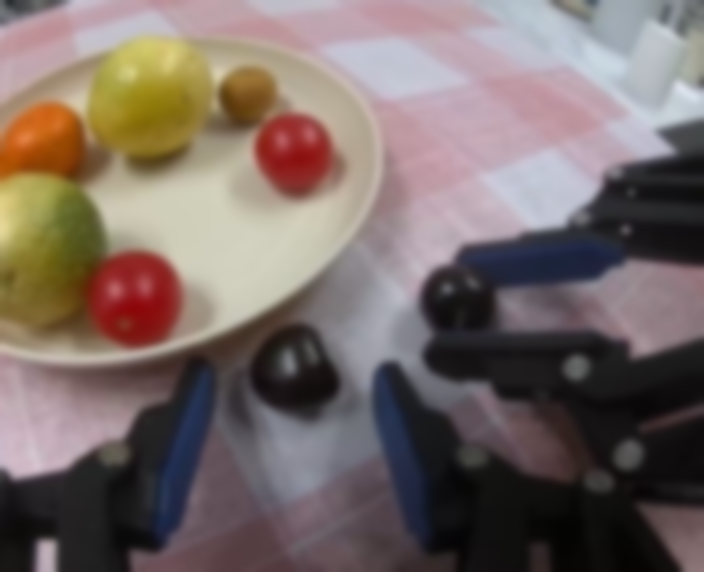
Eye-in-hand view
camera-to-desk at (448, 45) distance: 34 centimetres.
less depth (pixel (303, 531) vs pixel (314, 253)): Pixel (303, 531).
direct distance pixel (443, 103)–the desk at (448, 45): 11 centimetres.
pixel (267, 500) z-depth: 12 centimetres.
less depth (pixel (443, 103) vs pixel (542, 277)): Pixel (542, 277).
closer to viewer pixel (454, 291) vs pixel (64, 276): Pixel (64, 276).
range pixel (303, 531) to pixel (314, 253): 10 centimetres.
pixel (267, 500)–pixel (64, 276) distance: 10 centimetres.
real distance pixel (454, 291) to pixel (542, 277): 4 centimetres.
